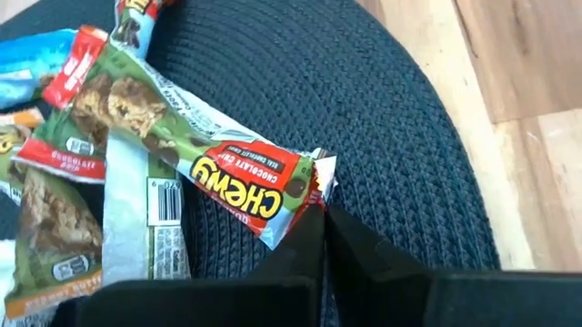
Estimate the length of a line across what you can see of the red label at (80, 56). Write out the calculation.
Real size ~ 4.1 cm
Endpoints: (53, 104), (96, 29)
Size in the image = sqrt((96 - 53)**2 + (104 - 29)**2) = 86 px
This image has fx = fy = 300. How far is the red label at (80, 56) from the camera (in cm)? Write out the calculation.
Depth = focal length * real size / size in the image = 300 * 4.1 / 86 = 14.3 cm
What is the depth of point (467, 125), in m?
0.105
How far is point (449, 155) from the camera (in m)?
0.103
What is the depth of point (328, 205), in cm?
10.2
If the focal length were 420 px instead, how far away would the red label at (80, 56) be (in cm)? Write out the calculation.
Depth = focal length * real size / size in the image = 420 * 4.1 / 86 = 20.0 cm
